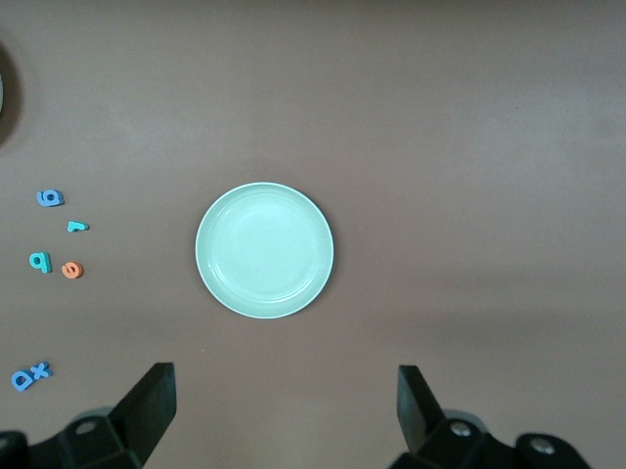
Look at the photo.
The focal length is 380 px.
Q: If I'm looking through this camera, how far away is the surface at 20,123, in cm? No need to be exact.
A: About 55 centimetres.
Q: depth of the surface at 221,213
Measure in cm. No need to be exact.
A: Its depth is about 55 centimetres.
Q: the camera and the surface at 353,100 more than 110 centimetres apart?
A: No.
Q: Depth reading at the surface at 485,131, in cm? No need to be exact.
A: About 54 centimetres from the camera.
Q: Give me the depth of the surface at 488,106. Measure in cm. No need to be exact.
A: It's about 53 centimetres away.
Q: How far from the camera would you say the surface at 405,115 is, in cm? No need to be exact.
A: Around 54 centimetres.
